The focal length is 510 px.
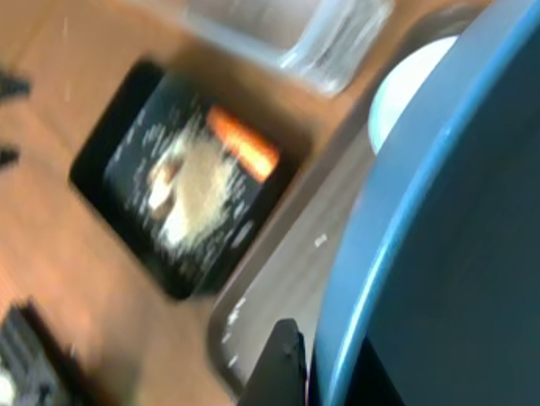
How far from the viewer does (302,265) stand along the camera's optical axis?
0.47 meters

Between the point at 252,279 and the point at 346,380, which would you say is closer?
the point at 346,380

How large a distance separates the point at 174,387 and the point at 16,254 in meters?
0.36

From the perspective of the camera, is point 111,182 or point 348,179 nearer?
point 348,179

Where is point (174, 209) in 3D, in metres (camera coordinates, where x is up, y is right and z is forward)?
(-0.006, -0.104, 0.580)

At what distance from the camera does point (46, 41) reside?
2.799ft

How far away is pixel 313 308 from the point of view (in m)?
0.46

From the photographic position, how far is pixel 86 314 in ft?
2.08

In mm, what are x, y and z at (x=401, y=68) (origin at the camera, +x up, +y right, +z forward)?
(112, 110, 409)

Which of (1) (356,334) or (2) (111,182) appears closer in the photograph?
(1) (356,334)

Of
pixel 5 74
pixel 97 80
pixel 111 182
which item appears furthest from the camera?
pixel 97 80

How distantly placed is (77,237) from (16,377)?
0.581 feet

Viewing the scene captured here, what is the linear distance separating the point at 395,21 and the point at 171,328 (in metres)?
0.39

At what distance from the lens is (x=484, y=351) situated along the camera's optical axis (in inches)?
4.57

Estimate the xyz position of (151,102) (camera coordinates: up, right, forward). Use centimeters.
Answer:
(12.7, -14.8, 65.2)

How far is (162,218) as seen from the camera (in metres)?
0.59

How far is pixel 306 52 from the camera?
414 millimetres

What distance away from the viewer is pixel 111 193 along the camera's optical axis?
654mm

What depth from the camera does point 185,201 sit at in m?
0.57

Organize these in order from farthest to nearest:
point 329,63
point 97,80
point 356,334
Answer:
point 97,80
point 329,63
point 356,334

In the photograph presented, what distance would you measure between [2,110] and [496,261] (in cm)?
92.1

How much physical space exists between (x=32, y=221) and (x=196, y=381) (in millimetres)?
377

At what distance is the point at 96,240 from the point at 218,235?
0.20 meters
